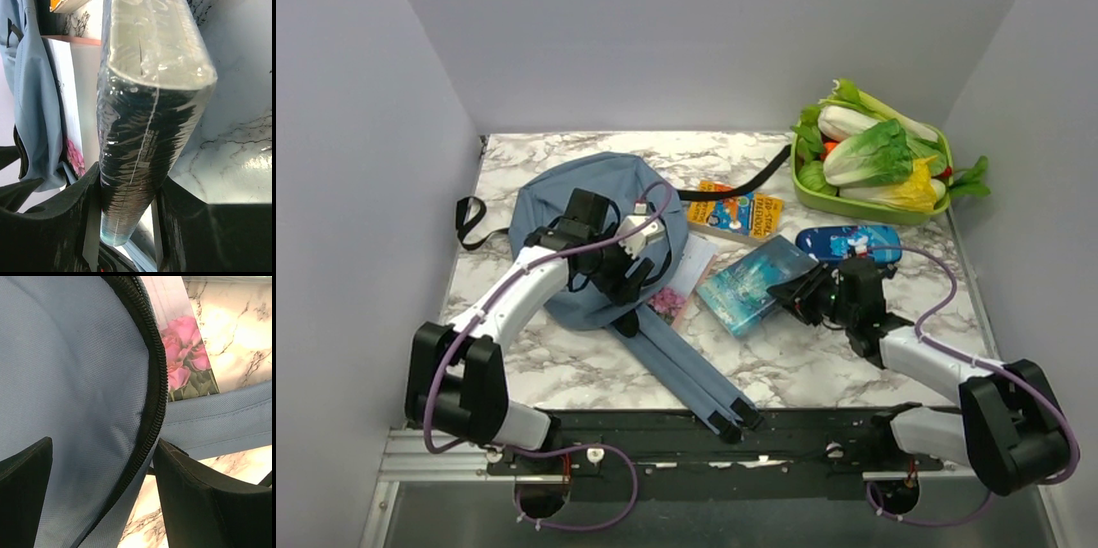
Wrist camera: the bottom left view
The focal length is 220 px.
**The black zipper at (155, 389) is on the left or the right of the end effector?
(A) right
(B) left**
(A)

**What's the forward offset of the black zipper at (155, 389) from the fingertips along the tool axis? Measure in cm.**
1.1 cm

